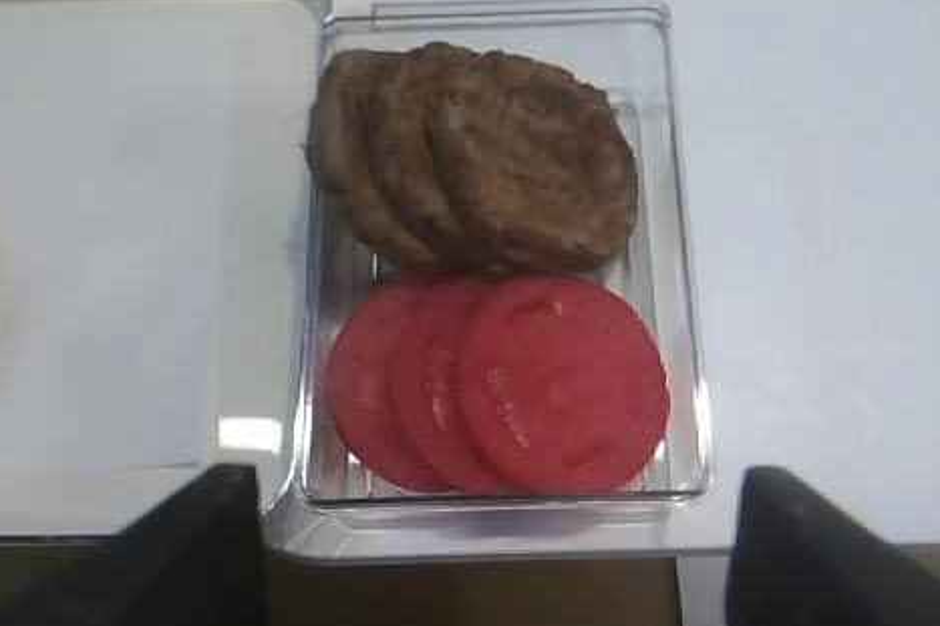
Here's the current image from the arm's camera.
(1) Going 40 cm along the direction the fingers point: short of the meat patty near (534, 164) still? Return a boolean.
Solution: False
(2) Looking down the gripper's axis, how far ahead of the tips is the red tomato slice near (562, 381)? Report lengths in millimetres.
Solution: 212 mm
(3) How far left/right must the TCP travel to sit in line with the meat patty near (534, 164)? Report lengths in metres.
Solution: Right 0.014 m
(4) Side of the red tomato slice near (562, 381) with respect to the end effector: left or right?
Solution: Right
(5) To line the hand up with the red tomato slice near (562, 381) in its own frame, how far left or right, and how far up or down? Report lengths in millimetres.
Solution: Right 23 mm, down 75 mm
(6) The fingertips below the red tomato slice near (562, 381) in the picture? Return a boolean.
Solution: True
